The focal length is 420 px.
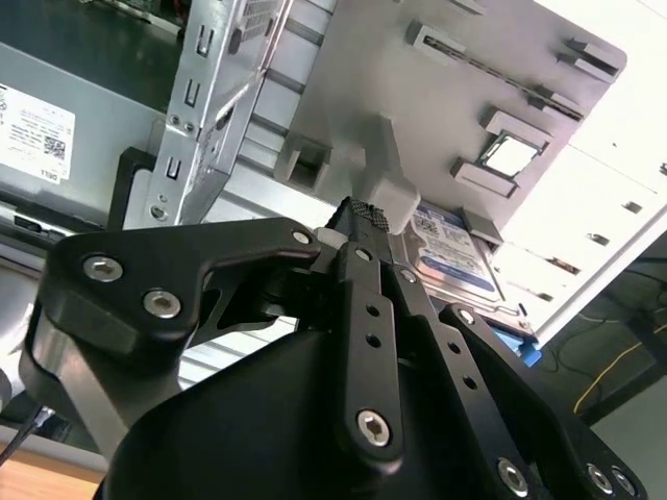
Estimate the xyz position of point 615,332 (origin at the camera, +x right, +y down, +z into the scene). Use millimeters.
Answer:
(1039, 310, 1496)

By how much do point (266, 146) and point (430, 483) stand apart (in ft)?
1.09

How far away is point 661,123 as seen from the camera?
341mm

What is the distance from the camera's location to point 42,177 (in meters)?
0.21

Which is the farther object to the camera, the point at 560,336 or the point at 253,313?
the point at 560,336

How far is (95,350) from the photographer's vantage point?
0.226ft

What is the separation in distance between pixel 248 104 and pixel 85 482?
94.6cm

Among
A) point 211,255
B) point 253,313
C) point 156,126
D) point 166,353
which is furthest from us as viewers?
point 156,126

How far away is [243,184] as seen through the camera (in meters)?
0.39

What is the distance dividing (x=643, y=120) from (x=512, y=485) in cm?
38.9

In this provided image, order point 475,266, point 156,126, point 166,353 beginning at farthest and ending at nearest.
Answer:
point 475,266
point 156,126
point 166,353

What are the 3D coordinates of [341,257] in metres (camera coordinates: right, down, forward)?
(0.003, 0.003, 0.118)

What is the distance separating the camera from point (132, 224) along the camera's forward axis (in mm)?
215

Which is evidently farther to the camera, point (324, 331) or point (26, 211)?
point (26, 211)

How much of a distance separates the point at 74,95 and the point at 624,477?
0.24 metres

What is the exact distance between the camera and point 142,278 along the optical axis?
0.07 meters

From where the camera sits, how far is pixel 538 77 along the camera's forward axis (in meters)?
0.32

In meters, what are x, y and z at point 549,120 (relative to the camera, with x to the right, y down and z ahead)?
(0.177, -0.104, 0.333)

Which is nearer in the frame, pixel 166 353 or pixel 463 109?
pixel 166 353

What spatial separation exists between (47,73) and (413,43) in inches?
8.89

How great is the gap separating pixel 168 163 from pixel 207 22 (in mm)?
66

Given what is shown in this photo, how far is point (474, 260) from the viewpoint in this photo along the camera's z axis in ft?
1.03

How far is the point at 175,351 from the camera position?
0.07 meters
